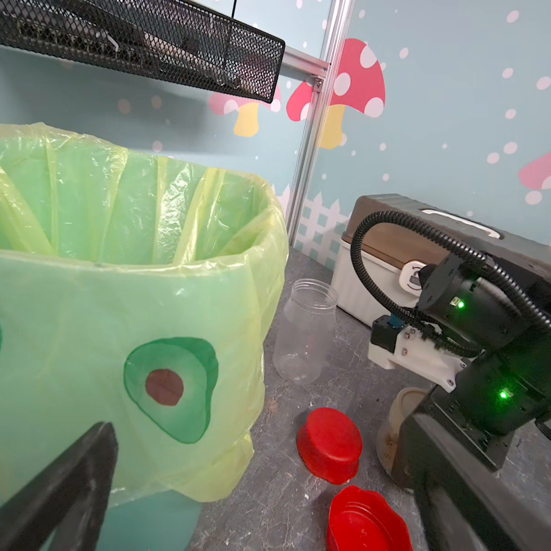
Does the jar near (306, 329) lie on the left-hand or right-hand side of the gripper?
Options: left | right
Answer: right
What is the projected distance from the fingertips to the jar near (306, 329) along the approach direction?
Options: 26 centimeters | 45 centimeters
Answer: 26 centimeters
From the jaws, how far left or right is the red lid near (328, 441)?
Options: 8 centimeters right | 8 centimeters left
Answer: 8 centimeters right
Tell me how much farther the gripper must advance to line up with the red lid near (328, 441).
Options: 16 centimeters | 24 centimeters
Answer: 16 centimeters
